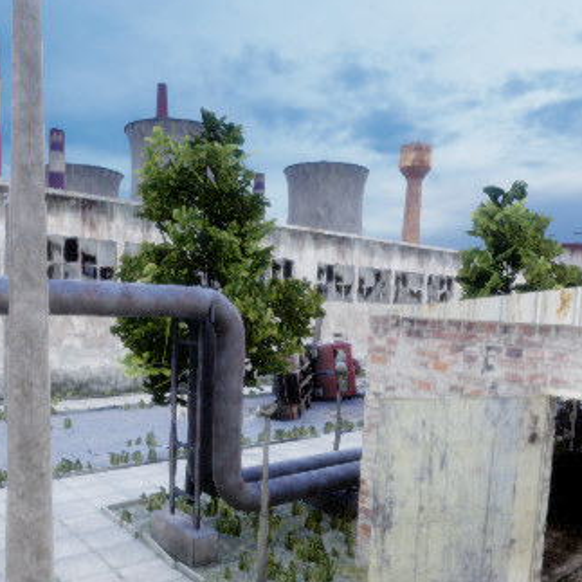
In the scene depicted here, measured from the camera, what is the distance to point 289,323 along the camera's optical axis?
13.2m

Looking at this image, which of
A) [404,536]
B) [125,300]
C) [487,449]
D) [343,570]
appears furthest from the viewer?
[343,570]

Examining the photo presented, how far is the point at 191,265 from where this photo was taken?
12491 millimetres

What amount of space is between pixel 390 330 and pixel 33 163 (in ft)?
22.6

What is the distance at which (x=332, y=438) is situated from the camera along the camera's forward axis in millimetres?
21764

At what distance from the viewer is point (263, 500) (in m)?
10.0

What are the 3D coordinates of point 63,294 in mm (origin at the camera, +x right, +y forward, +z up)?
(-3586, 9009, -105)

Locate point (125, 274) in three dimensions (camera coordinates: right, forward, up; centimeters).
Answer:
(-376, 1304, 29)

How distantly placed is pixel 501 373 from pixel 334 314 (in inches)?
1242

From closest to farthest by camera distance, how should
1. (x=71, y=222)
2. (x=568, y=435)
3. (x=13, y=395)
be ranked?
1. (x=13, y=395)
2. (x=568, y=435)
3. (x=71, y=222)

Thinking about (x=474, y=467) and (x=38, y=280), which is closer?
(x=38, y=280)

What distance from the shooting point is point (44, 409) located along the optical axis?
5.74 m

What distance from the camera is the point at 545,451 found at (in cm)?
836

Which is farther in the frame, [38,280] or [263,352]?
[263,352]

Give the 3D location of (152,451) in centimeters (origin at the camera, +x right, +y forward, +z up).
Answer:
(-444, 1769, -517)

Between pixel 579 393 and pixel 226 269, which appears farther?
pixel 226 269

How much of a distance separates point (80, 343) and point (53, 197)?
714cm

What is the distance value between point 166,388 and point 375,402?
4.87 meters

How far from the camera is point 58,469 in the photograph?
15.6 metres

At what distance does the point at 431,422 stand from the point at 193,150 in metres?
7.93

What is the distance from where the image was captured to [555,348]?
27.7ft

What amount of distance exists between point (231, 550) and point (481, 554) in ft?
17.9

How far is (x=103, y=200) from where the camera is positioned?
2929 cm
